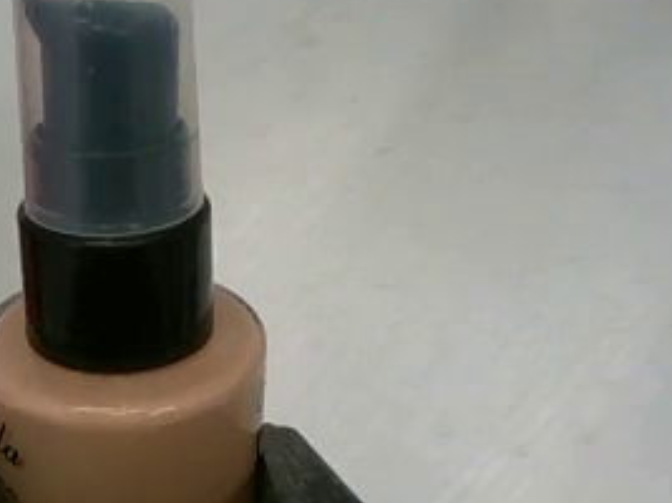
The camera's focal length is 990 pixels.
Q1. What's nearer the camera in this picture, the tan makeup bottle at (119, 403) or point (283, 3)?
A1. tan makeup bottle at (119, 403)

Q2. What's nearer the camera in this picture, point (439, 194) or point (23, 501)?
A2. point (23, 501)

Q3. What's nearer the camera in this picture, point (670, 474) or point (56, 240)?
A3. point (56, 240)

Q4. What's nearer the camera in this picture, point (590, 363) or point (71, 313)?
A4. point (71, 313)

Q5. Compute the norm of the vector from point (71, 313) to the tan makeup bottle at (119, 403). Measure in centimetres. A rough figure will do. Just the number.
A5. 1

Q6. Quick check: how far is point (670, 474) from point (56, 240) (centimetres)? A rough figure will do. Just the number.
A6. 22

